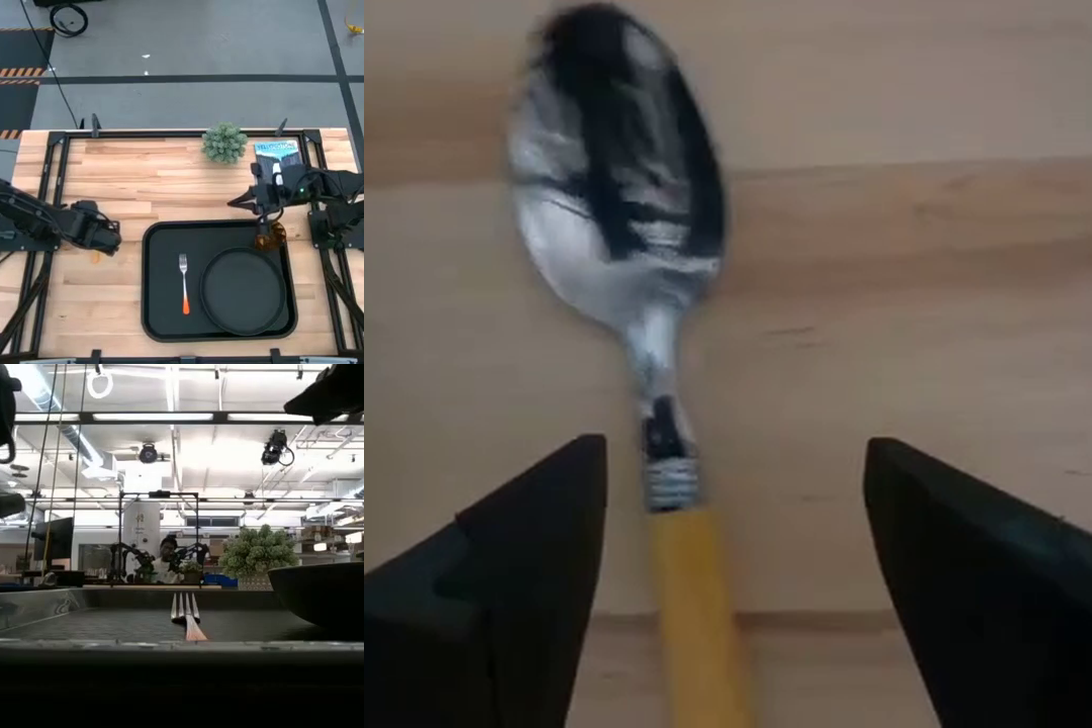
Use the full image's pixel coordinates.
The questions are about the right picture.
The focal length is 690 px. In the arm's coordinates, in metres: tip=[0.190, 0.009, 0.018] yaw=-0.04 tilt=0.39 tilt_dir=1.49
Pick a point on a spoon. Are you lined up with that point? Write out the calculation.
Spoon: at (626, 177)
Spot straight below the gripper: (726, 446)
Gap right in the picture ≈ -0.022 m
Gap up in the picture ≈ 0.057 m
Picture right, in the arm's axes = (cos(yaw), sin(yaw)) = (cos(-0.04), sin(-0.04)) = (0.999, -0.040)
Picture up, in the arm's axes = (-sin(yaw), cos(yaw)) = (0.040, 0.999)
Move = gap right * picture right + gap up * picture up = -0.022 * (0.999, -0.040) + 0.057 * (0.040, 0.999) = (-0.020, 0.058) m
Target = tip + move = (0.190, 0.009) + (-0.020, 0.058) = (0.170, 0.067) m
Length of the move = sqrt((-0.020)^2 + 0.058^2) = 0.061 m
Lined up (within 0.02 m)? 0.061 >= 0.02, so no
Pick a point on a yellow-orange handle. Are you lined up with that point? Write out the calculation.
Yellow-orange handle: at (695, 614)
Spot straight below the gripper: (726, 446)
Gap right in the picture ≈ -0.008 m
Gap up in the picture ≈ -0.036 m
Picture right, in the arm's axes = (cos(yaw), sin(yaw)) = (cos(-0.04), sin(-0.04)) = (0.999, -0.040)
Picture up, in the arm's axes = (-sin(yaw), cos(yaw)) = (0.040, 0.999)
Move = gap right * picture right + gap up * picture up = -0.008 * (0.999, -0.040) + (-0.036) * (0.040, 0.999) = (-0.009, -0.036) m
Target = tip + move = (0.190, 0.009) + (-0.009, -0.036) = (0.181, -0.027) m
Length of the move = sqrt((-0.009)^2 + (-0.036)^2) = 0.037 m
Lined up (within 0.02 m)? 0.037 >= 0.02, so no
